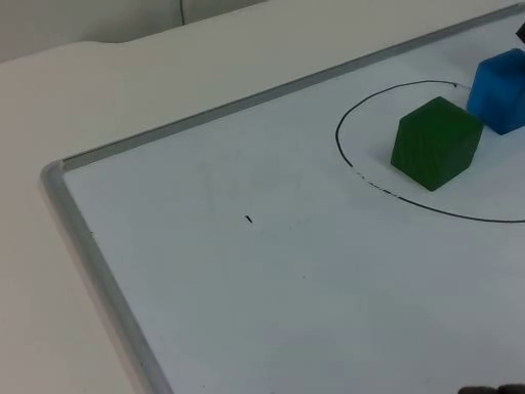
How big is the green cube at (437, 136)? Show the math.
True span ≈ 6.9 cm
Edge pixels: (411, 177), (458, 106)
Span in pixels = sqrt((458 - 411)^2 + (177 - 106)^2) = 85 px
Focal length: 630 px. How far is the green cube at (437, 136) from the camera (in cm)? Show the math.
Depth = focal length * true span / span in pixels = 630 * 6.9 / 85 = 51.1 cm
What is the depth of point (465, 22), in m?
0.723
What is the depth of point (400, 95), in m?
0.636
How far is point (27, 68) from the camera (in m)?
0.682
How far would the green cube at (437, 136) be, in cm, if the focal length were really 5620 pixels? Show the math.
Depth = focal length * true span / span in pixels = 5620 * 6.9 / 85 = 456.2 cm
